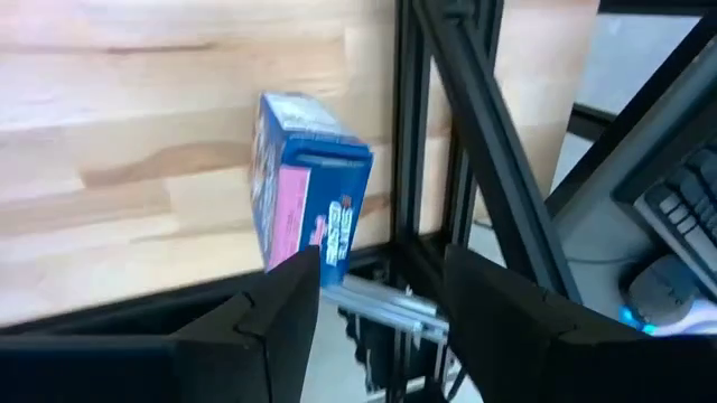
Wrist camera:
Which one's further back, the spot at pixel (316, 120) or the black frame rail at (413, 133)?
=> the black frame rail at (413, 133)
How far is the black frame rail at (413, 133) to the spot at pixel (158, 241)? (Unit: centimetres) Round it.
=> roughly 21 centimetres
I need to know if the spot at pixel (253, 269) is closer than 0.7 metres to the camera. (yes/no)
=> yes
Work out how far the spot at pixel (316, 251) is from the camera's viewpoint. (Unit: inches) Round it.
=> roughly 4 inches
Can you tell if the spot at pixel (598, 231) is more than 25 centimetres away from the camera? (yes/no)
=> yes
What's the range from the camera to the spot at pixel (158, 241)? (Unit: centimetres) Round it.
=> roughly 28 centimetres
